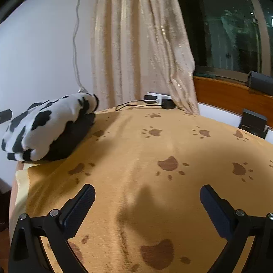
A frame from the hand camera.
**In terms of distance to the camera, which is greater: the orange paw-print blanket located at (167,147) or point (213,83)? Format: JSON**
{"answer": "point (213,83)"}

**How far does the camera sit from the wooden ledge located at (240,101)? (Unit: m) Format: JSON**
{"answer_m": 0.339}

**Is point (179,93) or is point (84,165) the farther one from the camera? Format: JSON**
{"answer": "point (179,93)"}

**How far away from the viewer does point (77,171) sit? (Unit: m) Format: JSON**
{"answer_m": 0.235}

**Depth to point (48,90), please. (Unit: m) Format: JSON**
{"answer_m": 0.911}

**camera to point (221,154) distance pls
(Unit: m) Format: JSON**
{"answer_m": 0.250}

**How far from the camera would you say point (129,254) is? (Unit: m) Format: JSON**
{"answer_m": 0.102}

